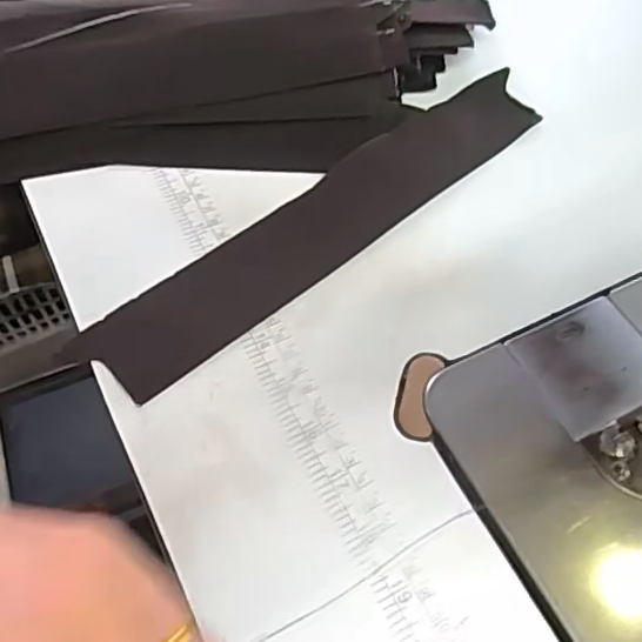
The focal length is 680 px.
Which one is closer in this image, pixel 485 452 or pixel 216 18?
pixel 485 452

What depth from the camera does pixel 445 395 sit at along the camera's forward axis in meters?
0.312

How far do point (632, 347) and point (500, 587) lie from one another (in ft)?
0.445

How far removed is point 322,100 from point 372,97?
1.15 inches

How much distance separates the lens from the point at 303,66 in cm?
38.8

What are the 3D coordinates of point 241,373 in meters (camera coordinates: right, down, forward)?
(-0.037, 0.024, 0.314)

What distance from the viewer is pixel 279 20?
393 mm

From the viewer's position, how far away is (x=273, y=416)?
11.92 inches

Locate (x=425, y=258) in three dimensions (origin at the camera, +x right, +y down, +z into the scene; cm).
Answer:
(5.3, -3.2, 34.9)

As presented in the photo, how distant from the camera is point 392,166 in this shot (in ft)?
1.238

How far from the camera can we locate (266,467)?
290 mm

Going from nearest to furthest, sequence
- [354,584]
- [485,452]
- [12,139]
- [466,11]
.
[354,584]
[485,452]
[12,139]
[466,11]

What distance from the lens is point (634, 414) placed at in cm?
30.6

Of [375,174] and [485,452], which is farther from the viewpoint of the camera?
[375,174]

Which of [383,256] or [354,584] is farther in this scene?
[383,256]

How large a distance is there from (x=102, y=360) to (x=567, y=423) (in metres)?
0.214

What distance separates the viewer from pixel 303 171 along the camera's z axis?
1.247ft

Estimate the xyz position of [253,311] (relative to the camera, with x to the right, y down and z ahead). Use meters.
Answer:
(-0.033, -0.005, 0.330)

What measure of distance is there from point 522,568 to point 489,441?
0.177 feet

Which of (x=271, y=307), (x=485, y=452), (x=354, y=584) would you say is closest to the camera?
(x=354, y=584)

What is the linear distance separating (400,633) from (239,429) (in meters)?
0.105

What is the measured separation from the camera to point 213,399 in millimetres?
307

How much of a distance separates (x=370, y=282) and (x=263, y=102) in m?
0.127
